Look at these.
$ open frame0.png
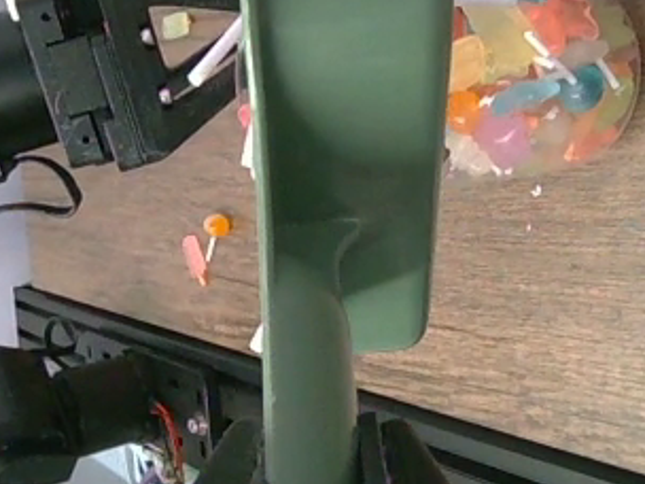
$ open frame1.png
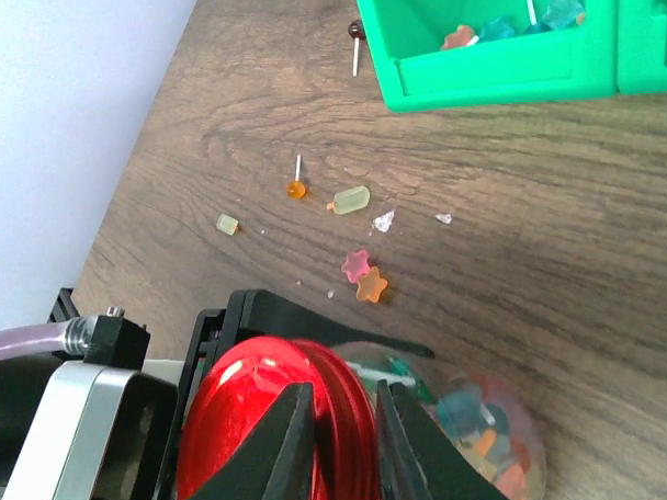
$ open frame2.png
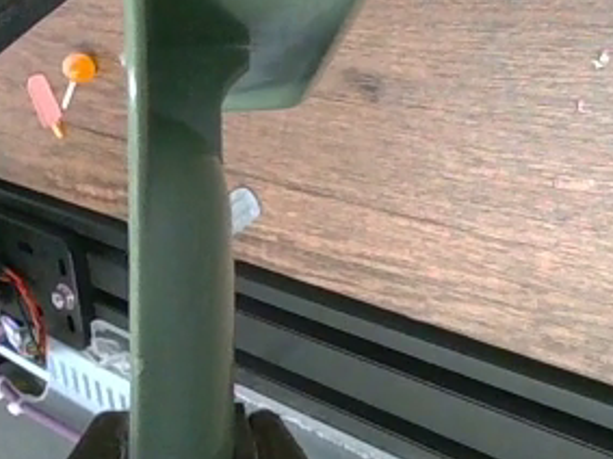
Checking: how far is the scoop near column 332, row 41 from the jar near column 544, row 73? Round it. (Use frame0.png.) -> 18 centimeters
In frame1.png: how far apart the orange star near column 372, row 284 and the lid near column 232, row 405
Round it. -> roughly 15 centimeters
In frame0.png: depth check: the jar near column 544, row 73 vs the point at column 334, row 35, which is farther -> The jar near column 544, row 73 is the more distant one.
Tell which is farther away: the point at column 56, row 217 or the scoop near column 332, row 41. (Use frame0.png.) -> That would be the point at column 56, row 217.
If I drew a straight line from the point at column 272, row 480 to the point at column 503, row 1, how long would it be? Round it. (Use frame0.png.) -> ~21 centimeters
